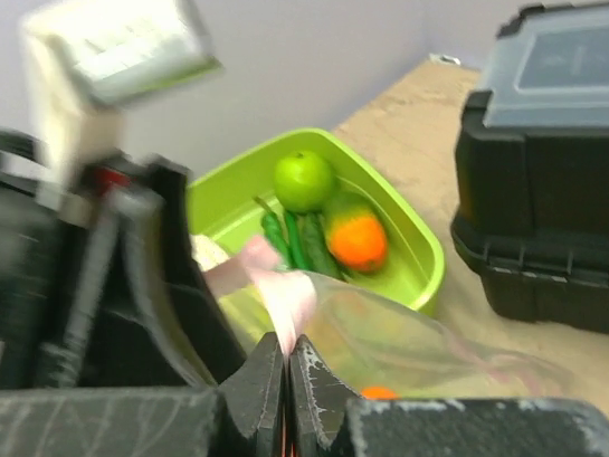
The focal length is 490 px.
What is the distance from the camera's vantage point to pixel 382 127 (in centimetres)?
72.6

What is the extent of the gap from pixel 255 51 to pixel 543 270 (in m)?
0.488

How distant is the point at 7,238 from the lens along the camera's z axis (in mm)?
153

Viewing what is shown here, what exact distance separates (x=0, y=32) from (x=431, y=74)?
1.967 feet

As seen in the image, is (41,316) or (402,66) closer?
(41,316)

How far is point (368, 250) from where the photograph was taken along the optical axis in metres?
0.505

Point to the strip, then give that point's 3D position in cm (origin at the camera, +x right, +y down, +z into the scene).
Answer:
[288,295], at (-0.5, 1.9, 14.1)

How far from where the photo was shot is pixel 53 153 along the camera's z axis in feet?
0.451

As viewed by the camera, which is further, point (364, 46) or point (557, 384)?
point (364, 46)

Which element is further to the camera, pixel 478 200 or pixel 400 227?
pixel 400 227

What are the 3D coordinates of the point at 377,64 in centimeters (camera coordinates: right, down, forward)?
(11.8, -26.8, 78.9)

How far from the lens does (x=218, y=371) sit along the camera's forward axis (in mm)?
190

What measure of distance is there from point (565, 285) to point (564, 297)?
0.147ft

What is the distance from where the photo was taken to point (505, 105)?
0.323m

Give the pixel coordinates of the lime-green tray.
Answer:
(421, 273)

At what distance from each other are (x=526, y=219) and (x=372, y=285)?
0.213m

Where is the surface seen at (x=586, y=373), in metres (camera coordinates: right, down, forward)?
(0.225, 0.116, 0.390)

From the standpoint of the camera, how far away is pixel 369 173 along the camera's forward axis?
53.1cm

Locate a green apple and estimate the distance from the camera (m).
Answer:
(303, 181), 0.599 m

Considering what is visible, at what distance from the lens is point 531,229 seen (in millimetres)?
339
